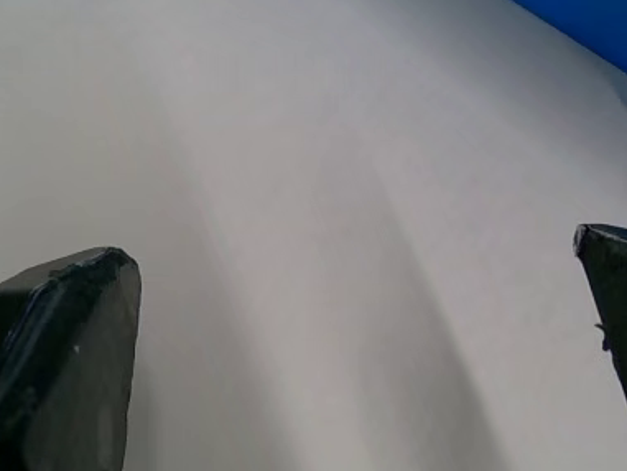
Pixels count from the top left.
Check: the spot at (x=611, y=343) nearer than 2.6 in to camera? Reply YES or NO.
NO.
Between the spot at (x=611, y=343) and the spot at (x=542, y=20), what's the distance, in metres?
Roughly 0.143 m in a straight line.
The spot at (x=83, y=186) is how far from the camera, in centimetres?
Looks like 19.0 cm.
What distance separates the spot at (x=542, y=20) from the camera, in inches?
8.0 in.
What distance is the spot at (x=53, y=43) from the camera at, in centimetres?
21.4 cm or so.
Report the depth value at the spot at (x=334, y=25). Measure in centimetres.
20.8 cm or so.
